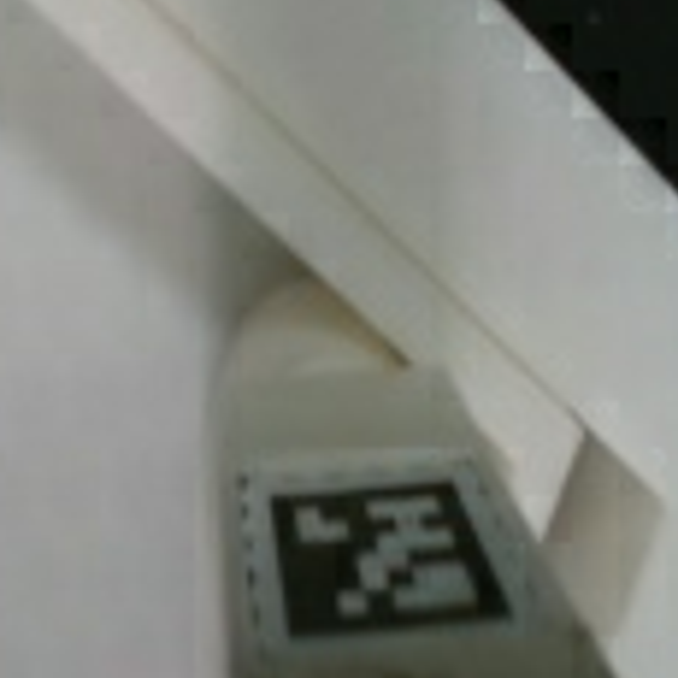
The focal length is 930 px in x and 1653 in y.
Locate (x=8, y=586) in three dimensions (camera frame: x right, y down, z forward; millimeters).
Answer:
(-53, 22, 145)

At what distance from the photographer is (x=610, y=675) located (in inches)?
2.91

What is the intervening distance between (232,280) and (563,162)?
5.1 centimetres

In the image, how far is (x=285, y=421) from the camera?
0.369 ft

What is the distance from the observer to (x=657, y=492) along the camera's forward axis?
0.13 m

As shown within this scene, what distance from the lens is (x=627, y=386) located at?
12.9cm

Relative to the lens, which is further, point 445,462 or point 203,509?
point 203,509

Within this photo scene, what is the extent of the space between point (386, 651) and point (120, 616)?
83 millimetres

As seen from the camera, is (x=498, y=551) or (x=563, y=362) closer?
(x=498, y=551)

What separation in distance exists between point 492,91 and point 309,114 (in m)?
0.02

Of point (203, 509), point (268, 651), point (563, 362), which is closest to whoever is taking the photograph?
point (268, 651)

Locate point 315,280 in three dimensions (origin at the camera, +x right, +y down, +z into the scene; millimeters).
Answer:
(-4, -5, 143)

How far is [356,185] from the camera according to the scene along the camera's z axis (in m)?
0.12

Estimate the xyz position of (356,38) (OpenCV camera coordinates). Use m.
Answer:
(0.002, -0.021, 0.116)

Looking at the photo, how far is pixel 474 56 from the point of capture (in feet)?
0.39

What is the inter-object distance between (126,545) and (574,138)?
0.08 m

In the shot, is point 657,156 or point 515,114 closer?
point 515,114

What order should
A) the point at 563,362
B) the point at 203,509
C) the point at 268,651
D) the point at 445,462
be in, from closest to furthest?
the point at 268,651
the point at 445,462
the point at 563,362
the point at 203,509

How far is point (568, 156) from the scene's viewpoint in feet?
0.40

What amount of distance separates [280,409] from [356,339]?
1.6cm

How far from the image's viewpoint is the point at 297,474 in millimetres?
102

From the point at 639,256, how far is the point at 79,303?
8.1cm

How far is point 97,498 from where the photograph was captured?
5.73 inches
